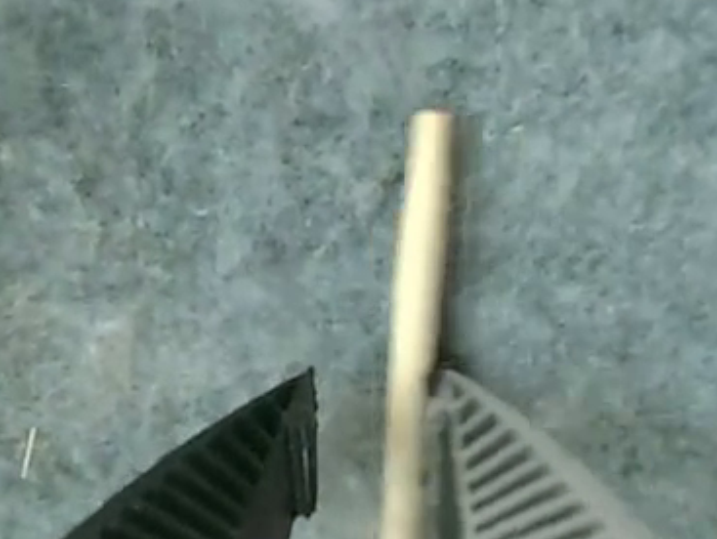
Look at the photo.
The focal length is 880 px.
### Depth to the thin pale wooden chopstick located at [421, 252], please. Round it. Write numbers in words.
Twelve centimetres

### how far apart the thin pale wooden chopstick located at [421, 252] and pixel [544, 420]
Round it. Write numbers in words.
Three centimetres

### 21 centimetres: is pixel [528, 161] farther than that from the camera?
No

